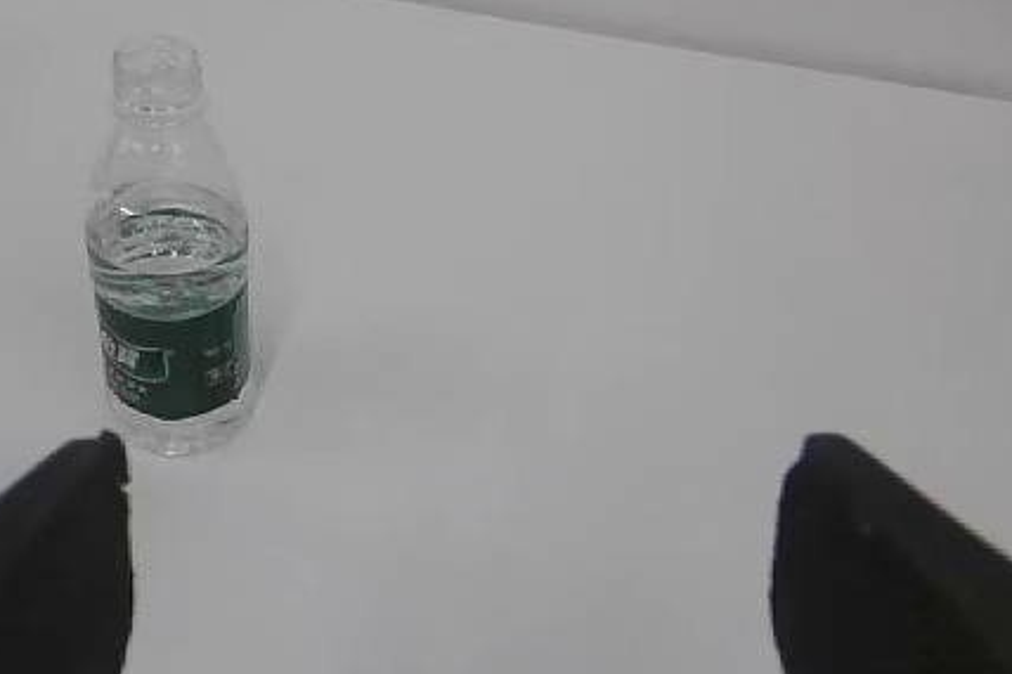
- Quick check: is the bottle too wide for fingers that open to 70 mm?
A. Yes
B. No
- B. No
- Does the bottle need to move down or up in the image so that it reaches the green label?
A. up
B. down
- B. down
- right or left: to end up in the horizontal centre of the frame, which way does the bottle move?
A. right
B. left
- A. right
